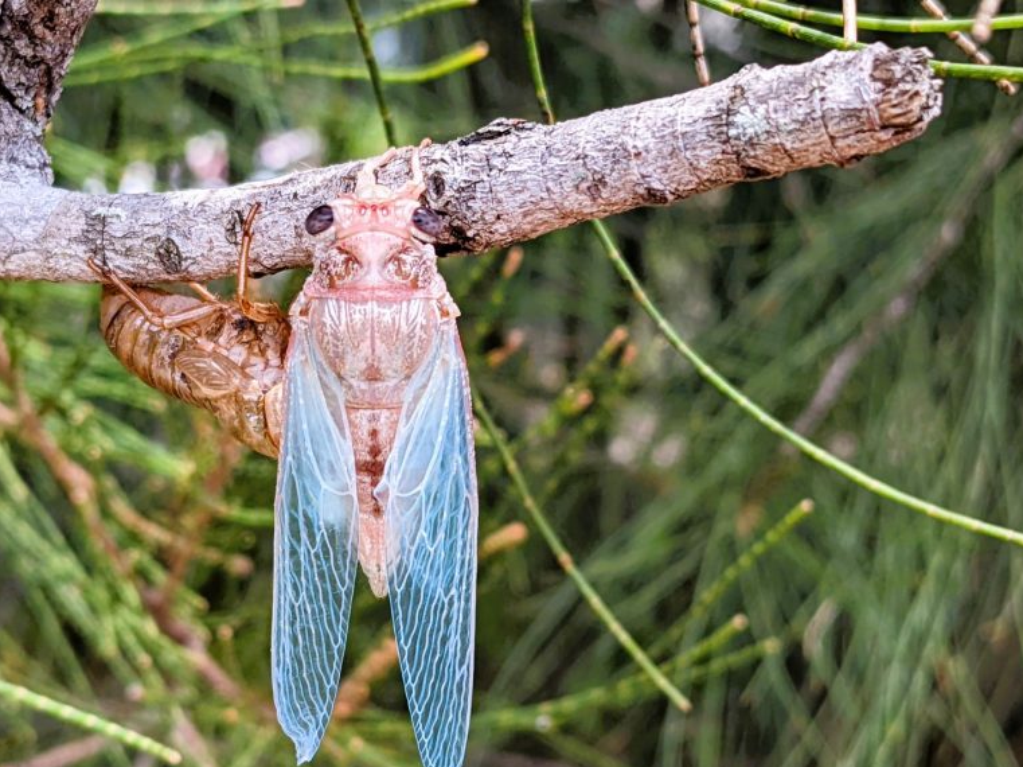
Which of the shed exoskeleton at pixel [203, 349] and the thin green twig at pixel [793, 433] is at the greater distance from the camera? the shed exoskeleton
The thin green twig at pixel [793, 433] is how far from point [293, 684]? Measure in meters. approx. 0.043 meters
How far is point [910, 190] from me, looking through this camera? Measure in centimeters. approx. 22.7 centimeters
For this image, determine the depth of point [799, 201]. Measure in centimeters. approx. 24.2 centimeters
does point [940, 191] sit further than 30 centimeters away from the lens no
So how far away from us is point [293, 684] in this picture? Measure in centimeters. approx. 16.7 centimeters
